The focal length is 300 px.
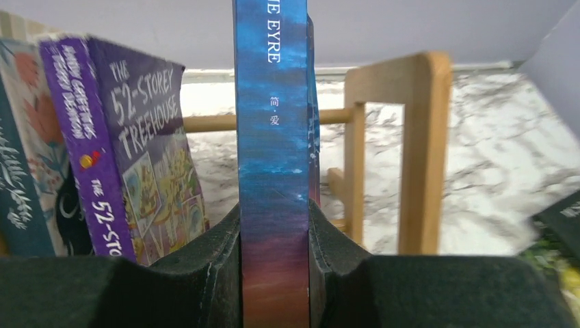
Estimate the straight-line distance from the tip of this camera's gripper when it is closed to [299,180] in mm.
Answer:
47

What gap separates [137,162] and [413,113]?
163 millimetres

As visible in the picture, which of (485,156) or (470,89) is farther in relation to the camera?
(470,89)

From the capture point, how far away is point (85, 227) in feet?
0.56

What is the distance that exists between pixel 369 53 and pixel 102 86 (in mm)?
468

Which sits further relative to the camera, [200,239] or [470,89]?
[470,89]

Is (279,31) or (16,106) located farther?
(16,106)

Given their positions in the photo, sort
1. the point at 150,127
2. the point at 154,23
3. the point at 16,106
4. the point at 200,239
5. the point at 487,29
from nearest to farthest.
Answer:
the point at 200,239 → the point at 16,106 → the point at 150,127 → the point at 154,23 → the point at 487,29

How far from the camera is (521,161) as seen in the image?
43.7 centimetres

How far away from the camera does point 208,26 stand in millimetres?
436

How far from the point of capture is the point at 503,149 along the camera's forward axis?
44.8 centimetres

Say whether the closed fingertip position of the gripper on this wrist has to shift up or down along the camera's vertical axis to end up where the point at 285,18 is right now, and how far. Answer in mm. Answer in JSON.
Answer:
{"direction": "up", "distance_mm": 70}

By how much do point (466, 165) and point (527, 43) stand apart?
32.0 centimetres

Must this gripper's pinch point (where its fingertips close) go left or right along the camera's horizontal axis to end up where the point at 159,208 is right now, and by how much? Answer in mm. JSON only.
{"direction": "left", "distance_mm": 80}

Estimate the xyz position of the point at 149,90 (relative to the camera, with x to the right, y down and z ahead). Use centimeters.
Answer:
(-9.5, -5.1, 19.5)

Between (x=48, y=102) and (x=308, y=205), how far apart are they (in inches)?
5.94

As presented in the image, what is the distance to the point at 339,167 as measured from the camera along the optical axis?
1.332 feet

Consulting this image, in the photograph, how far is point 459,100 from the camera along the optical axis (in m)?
0.50

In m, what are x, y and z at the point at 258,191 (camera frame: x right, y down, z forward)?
(-0.012, 0.009, 0.105)

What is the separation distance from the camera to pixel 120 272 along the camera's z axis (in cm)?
3.5

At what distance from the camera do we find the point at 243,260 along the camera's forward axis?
0.10 meters

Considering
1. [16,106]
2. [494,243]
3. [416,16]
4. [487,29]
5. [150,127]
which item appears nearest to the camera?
[16,106]

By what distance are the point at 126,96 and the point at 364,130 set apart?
19.8 centimetres

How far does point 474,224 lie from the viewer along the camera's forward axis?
376mm

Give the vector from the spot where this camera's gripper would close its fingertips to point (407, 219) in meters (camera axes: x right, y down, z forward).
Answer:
(0.080, 0.014, 0.038)

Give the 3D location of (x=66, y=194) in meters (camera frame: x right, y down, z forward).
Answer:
(-0.124, 0.015, 0.160)
